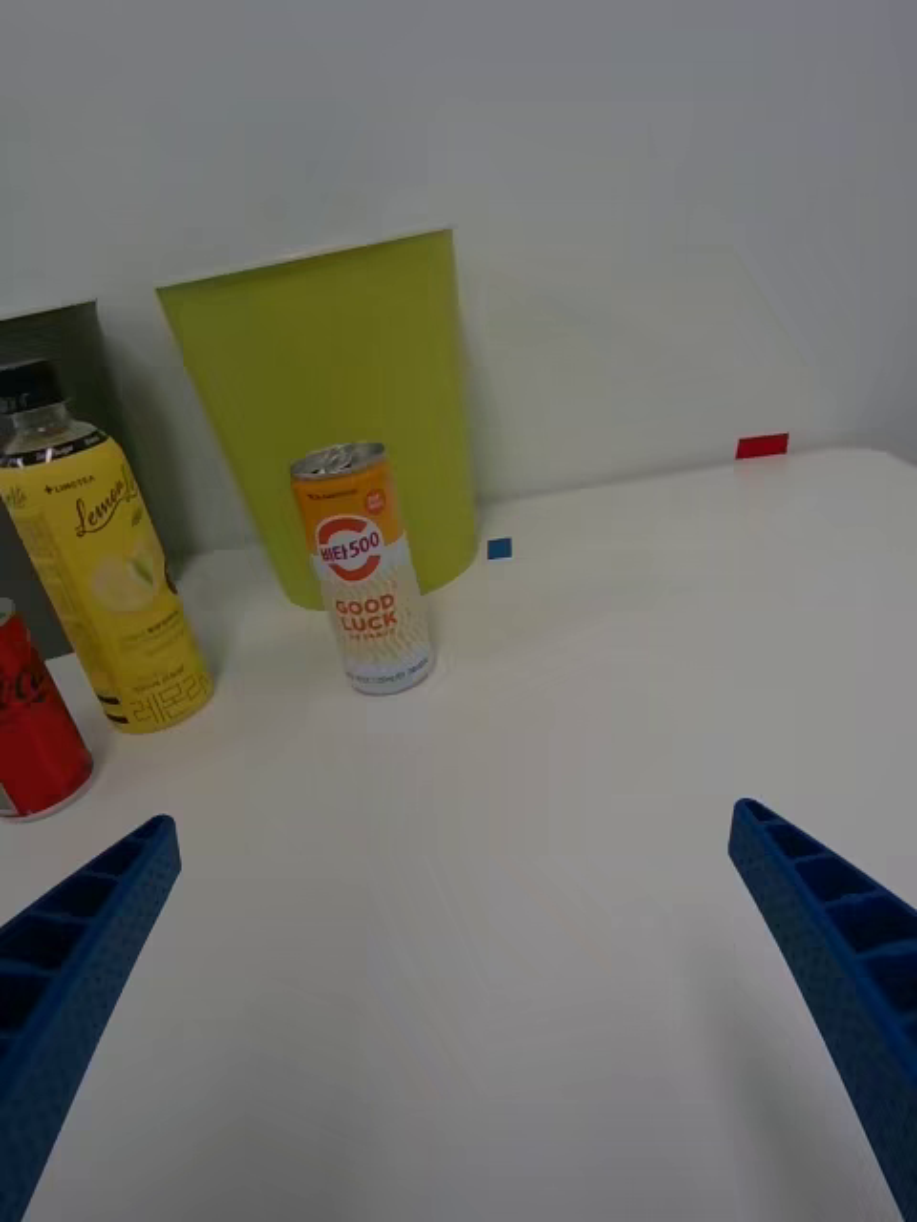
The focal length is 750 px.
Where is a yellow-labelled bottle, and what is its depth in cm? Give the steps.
Position in the image: (98, 583)
Endpoints: (36, 571), (150, 516)
Apparent size = √((150 − 36)² + (571 − 516)²) = 127 px
Real size ≈ 6.4 cm
Distance from the camera = focal length × real size / apparent size = 750 × 6.4 / 127 = 37.8 cm
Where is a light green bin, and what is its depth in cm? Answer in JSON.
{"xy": [335, 392], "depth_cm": 45.2}
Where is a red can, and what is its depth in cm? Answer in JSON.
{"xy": [29, 716], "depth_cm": 36.4}
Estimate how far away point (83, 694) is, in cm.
49.0
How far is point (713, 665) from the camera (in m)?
0.401
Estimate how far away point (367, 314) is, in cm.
43.3
